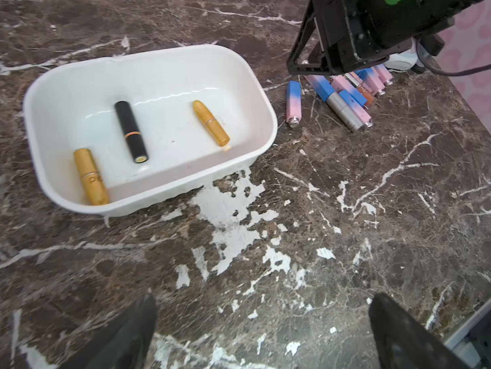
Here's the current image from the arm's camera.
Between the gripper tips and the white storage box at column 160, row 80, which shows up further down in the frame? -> the gripper tips
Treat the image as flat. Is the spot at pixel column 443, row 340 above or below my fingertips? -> below
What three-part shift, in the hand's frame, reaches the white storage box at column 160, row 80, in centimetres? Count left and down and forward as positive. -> (14.0, -5.8, 26.4)
